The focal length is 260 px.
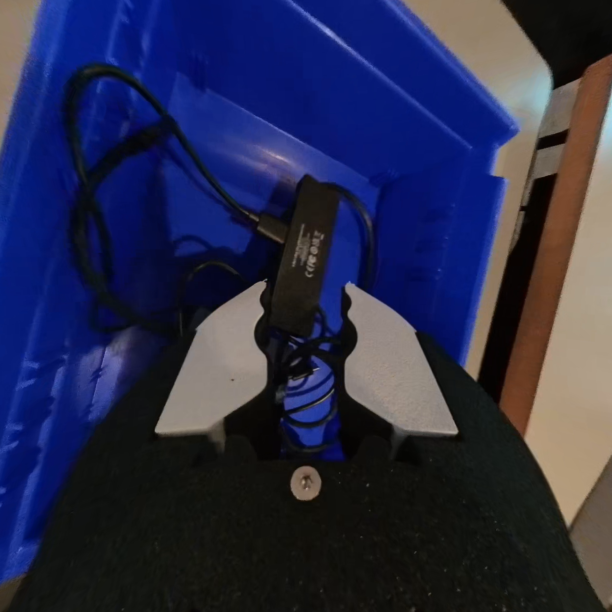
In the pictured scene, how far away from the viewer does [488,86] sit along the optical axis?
0.295 meters

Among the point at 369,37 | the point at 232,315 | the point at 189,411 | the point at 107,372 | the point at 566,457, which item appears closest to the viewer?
the point at 189,411

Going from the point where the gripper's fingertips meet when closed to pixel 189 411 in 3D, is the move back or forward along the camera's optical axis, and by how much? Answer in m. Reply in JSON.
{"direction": "back", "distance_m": 0.078}

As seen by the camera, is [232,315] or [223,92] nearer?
[232,315]

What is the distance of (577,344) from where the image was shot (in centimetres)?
31.3

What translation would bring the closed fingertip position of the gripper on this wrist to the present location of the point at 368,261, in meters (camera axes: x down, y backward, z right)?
(-0.030, -0.093, 0.058)

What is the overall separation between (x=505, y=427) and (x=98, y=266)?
0.534ft

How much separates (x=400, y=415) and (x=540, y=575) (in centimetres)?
3.1

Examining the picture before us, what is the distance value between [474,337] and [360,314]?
0.973 feet

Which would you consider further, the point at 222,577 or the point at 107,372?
the point at 107,372

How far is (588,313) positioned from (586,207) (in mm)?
127

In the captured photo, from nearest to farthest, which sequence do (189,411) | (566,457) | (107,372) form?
(189,411) < (107,372) < (566,457)

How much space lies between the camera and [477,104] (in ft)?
0.489

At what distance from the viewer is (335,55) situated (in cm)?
13.8

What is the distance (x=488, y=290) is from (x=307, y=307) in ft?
0.995

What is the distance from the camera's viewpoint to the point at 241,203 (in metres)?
0.191

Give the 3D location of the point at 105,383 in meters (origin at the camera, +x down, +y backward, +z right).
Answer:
(0.050, -0.166, -0.129)

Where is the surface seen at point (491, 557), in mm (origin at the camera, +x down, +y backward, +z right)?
(39, -40, 29)

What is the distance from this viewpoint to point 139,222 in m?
0.160

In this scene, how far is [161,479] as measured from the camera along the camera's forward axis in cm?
5.2

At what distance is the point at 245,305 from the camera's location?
4.18 inches

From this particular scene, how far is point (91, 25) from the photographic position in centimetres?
8.4

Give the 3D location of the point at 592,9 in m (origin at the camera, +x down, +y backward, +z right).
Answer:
(-0.652, -0.564, 0.629)

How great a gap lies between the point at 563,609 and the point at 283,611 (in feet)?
0.128

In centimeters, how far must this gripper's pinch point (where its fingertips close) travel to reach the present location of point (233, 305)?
4.8

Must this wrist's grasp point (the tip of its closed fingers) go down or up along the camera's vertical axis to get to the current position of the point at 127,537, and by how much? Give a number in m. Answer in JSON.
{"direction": "down", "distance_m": 0.048}
